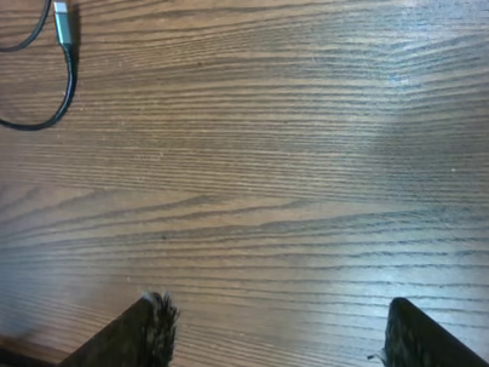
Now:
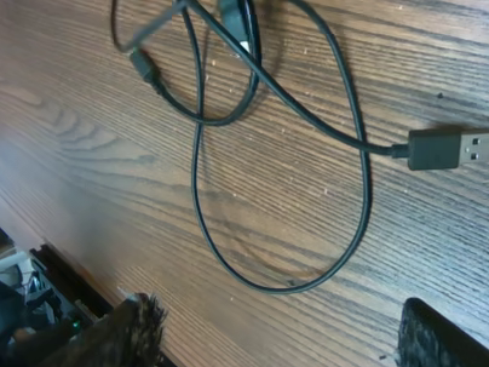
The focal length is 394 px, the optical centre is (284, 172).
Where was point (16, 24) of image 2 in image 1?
out of view
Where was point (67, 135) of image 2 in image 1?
out of view
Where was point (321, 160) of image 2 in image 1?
[153, 133]
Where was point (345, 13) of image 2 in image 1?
[136, 33]
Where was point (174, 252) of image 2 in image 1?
[75, 264]
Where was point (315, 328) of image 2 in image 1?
[191, 266]
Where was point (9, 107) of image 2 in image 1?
out of view
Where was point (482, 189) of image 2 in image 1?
[240, 111]
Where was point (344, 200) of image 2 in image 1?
[175, 155]
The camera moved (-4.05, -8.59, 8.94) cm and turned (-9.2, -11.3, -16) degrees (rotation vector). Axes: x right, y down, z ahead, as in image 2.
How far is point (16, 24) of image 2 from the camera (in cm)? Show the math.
Same point in image 1: out of view, so can't triangulate
Estimated depth ≈ 37.9 cm
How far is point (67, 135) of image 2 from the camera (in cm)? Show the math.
Same point in image 1: out of view, so can't triangulate
Estimated depth ≈ 37.6 cm
